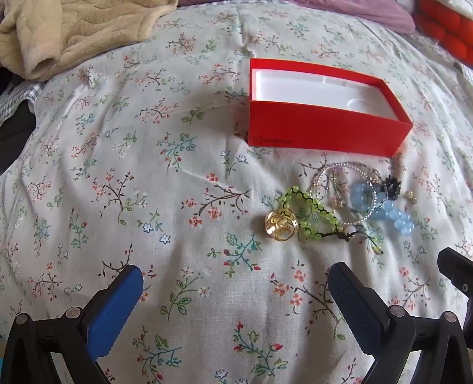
Scanning the photo from left to right, which object comes up first: the black clip or the gold ornament?

the gold ornament

If the image were mirrored left to right before planning, on which side, right or left, would the open red box @ (325, 130) appear?

left

Which side of the image, left or right, is nearer to the black clip?

right

Would someone be mistaken to describe the gold ornament as smaller than the open red box @ (325, 130)?

no

